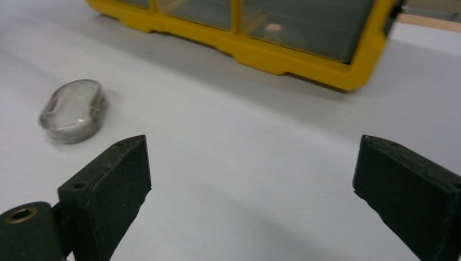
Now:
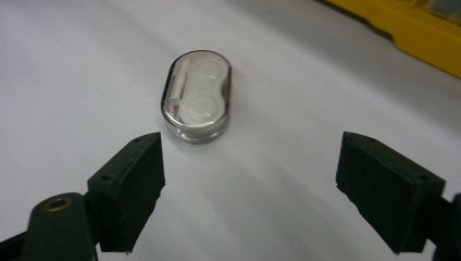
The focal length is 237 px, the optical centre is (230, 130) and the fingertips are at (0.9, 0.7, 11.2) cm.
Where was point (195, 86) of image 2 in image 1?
[71, 103]
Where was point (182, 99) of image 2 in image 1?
[59, 112]
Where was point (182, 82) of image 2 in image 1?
[62, 101]
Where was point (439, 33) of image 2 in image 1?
[253, 48]
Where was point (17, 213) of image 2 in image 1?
out of view
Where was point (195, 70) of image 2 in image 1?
[73, 92]
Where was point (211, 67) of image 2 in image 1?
[86, 89]
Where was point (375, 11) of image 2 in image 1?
[215, 39]
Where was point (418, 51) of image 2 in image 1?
[249, 62]
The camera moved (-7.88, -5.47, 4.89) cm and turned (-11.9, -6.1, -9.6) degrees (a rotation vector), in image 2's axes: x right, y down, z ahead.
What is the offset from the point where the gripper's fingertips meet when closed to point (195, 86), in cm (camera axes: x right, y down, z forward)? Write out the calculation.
Match in image 1: (71, 103)
Lens distortion: small
Without the rotation = (71, 103) rotated by (11.9, 6.1, 9.6) degrees = (108, 30)
Disparity in x = 108 - 195 = -87 px
Pixels from centre = 108 - 230 = -122 px
Depth = (focal length · move right - pixels from centre · move ahead) / disparity = (237 · (-7.88) - (-122) · 4.89) / (-87) = (-1867.56 - (-596.58)) / (-87) = -1270.98 / (-87) = 14.6 cm
Right of the camera = (x - centre x) · depth / focal length = (195 - 230) · 14.6 / 237 = -2.2 cm
Down from the camera = (y - centre y) · depth / focal length = (86 - 130) · 14.6 / 237 = -2.7 cm
Offset = (right, down, depth) - fingertips = (-2.2, -2.7, 14.6) - (0.9, 0.7, 11.2) = (-3.1, -3.4, 3.4) cm
Is that point where the fingertips would close? no
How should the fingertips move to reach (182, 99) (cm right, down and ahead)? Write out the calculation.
Match in image 1: (59, 112)
Lens distortion: small
Without the rotation = (59, 112) rotated by (11.9, 6.1, 9.6) degrees = (97, 38)
Disparity in x = 97 - 182 = -85 px
Pixels from centre = 97 - 230 = -133 px
Depth = (focal length · move right - pixels from centre · move ahead) / disparity = (237 · (-7.88) - (-133) · 4.89) / (-85) = (-1867.56 - (-650.37)) / (-85) = -1217.19 / (-85) = 14.3 cm
Right of the camera = (x - centre x) · depth / focal length = (182 - 230) · 14.3 / 237 = -2.9 cm
Down from the camera = (y - centre y) · depth / focal length = (99 - 130) · 14.3 / 237 = -1.9 cm
Offset = (right, down, depth) - fingertips = (-2.9, -1.9, 14.3) - (0.9, 0.7, 11.2) = (-3.8, -2.6, 3.1) cm
Is that point where the fingertips would close? no
